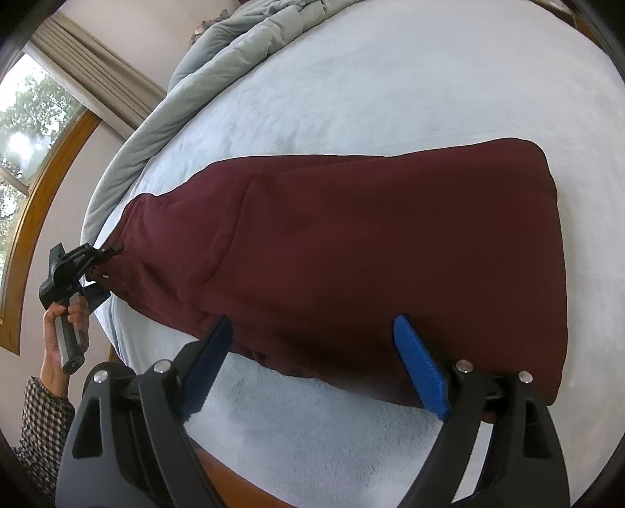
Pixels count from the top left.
Operator: Find the maroon pants and give the pixel.
Robot: 371,249
Operator: depth of the spot at 447,316
Robot: 0.122 metres.
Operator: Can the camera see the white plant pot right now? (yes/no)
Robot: No.
Operator: So how far away from us is the pale fleecy bed cover located at 390,77 in this picture?
Robot: 0.260 metres.
Operator: please estimate depth for the spot at 126,342
Robot: 0.303 metres.
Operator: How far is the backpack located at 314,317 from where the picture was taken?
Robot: Backpack not visible.
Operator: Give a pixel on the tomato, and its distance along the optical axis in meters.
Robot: No tomato in this image.
